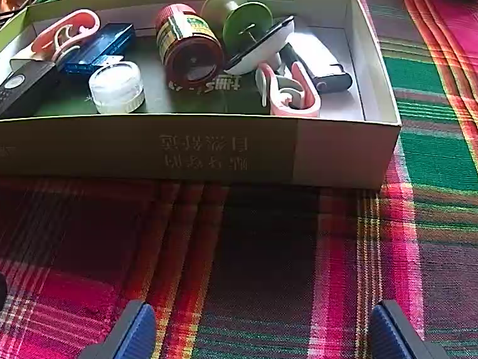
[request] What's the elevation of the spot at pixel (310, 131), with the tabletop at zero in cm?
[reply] 3.1
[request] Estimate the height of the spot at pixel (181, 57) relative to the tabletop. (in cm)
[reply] 2.3
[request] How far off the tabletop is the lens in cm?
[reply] 12.0
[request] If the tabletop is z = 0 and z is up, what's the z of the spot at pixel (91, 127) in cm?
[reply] 3.3
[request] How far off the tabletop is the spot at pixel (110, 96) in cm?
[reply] 1.5
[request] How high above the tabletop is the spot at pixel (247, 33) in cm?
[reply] 2.2
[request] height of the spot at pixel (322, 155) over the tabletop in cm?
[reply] 2.0
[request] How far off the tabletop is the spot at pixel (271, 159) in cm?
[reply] 1.6
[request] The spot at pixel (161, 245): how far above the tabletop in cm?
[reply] 0.0
